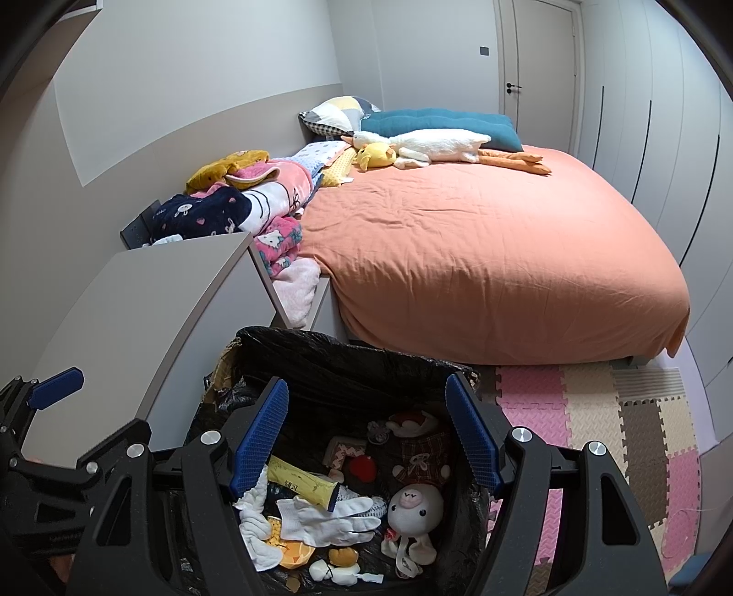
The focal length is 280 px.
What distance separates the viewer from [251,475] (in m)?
0.068

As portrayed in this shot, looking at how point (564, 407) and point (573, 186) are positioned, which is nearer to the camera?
point (564, 407)

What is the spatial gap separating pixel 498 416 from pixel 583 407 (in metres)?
1.095

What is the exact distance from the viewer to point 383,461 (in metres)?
0.409

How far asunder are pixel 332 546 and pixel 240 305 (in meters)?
0.410

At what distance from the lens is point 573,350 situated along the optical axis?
81.4cm

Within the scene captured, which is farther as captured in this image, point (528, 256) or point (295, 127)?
point (295, 127)

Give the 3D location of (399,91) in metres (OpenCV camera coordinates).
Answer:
(0.298, -2.069, 2.107)

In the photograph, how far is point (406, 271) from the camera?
31.03 inches

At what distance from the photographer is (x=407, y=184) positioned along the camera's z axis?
1129mm

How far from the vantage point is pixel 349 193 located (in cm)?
112.5

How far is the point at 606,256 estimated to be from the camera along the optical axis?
2.256 feet

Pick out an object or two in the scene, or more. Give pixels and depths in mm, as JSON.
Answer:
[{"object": "white plush doll", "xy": [414, 508], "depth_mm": 306}, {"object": "orange cover", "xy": [481, 229], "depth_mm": 848}, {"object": "glove", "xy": [330, 517], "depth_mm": 314}, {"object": "foam puzzle mat", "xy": [596, 413], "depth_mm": 751}, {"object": "packet", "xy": [302, 485], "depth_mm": 338}]

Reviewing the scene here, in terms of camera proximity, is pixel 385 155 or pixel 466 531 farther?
pixel 385 155

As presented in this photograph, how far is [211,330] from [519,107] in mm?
3101

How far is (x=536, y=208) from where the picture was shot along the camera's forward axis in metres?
0.911

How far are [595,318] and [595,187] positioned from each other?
87.9 centimetres

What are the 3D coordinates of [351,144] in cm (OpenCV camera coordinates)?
(-9.9, -97.4, 148.2)
